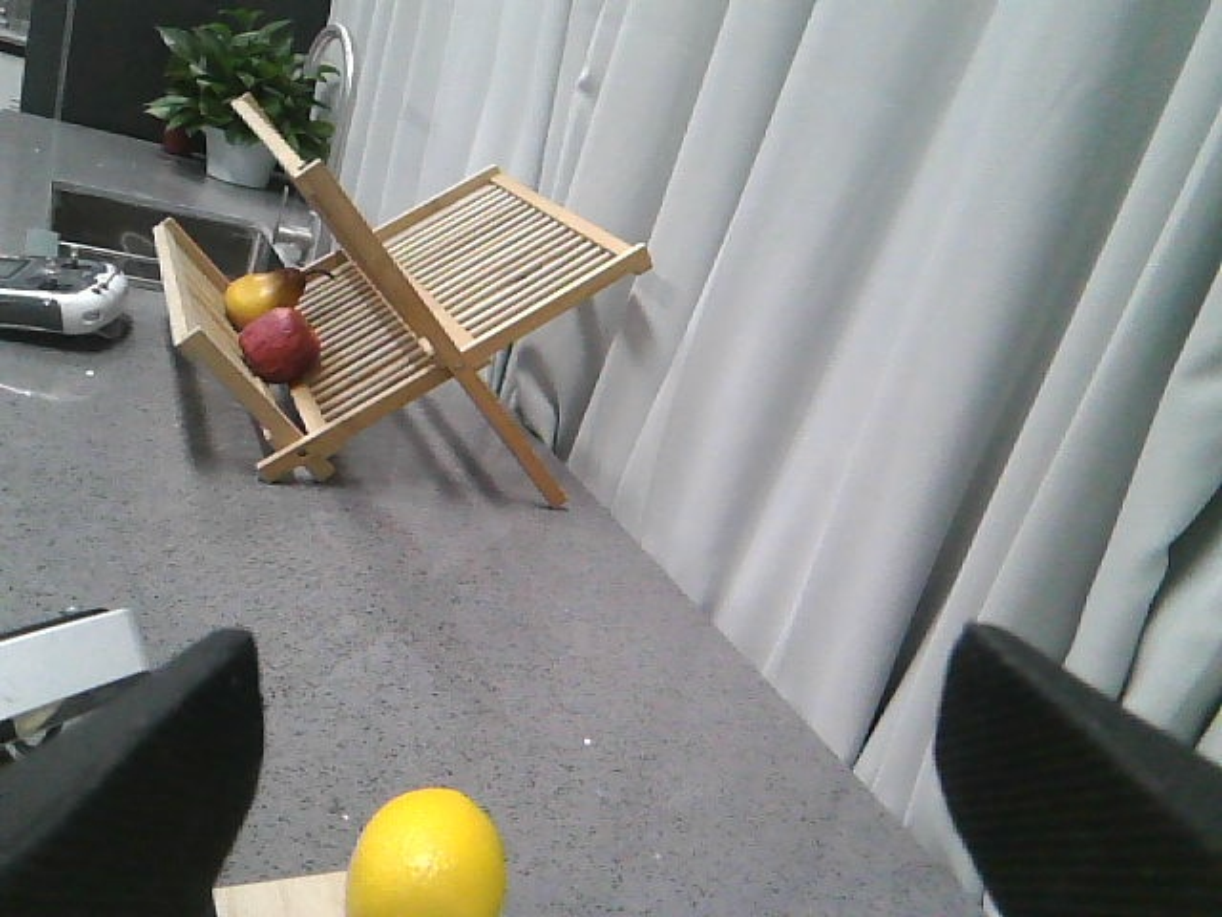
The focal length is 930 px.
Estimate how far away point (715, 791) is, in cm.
59.1
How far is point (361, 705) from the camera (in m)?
0.563
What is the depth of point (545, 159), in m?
1.175
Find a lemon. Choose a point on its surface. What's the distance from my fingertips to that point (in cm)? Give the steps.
Where the fingertips would meet: pixel (623, 692), depth ≈ 11.7 cm
Lemon: pixel (430, 854), depth ≈ 36.5 cm
Ahead = object depth - fingertip depth = 36.5 - 11.7 = 24.8 cm
Right of the fingertips ≈ -7.3 cm
Down from the fingertips ≈ 13.0 cm
Distance = √(ahead² + right² + down²) = √(24.8² + (-7.3)² + 13.0²) = 28.9 cm
